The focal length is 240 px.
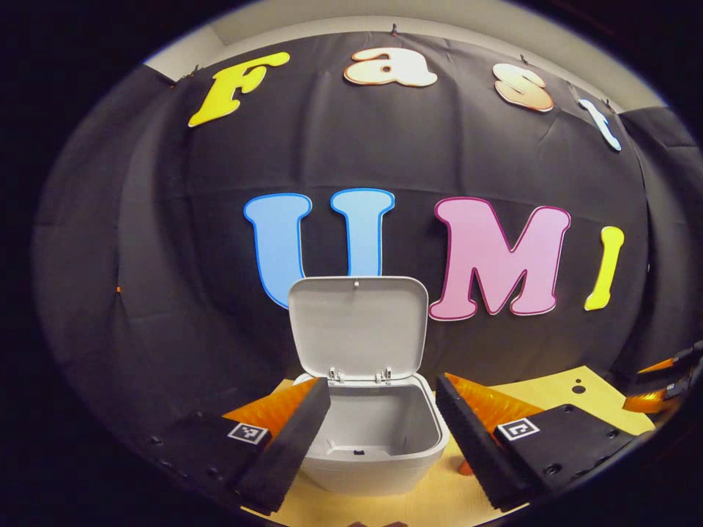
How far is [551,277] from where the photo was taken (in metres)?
0.421

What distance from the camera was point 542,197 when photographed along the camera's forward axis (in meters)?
0.391

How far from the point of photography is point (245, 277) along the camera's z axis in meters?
0.534

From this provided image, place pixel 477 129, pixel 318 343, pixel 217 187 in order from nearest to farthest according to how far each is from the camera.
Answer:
pixel 318 343 < pixel 477 129 < pixel 217 187

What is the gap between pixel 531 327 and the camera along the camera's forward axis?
471mm

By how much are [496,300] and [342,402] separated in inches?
16.73

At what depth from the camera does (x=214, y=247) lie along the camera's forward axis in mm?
527

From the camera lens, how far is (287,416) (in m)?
0.089

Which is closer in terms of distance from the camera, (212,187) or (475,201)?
(475,201)

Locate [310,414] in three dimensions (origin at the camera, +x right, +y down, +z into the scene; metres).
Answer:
(-0.025, 0.091, 0.101)

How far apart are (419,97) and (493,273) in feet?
1.633

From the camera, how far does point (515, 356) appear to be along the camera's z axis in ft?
1.656

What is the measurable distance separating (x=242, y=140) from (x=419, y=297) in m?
0.560

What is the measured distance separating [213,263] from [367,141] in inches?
19.58

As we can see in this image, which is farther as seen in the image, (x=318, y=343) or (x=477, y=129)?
(x=477, y=129)

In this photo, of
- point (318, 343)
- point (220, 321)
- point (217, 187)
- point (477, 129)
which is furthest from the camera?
point (220, 321)

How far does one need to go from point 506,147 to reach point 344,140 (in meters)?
0.369

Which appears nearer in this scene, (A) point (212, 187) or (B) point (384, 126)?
(B) point (384, 126)

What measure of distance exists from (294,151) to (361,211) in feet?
0.719

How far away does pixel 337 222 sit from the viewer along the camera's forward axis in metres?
0.476

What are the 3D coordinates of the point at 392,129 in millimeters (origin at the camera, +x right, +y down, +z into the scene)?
(78, -328, 424)

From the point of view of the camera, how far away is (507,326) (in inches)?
18.98

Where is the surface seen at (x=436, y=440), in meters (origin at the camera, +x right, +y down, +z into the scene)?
(0.094, 0.246, 0.193)
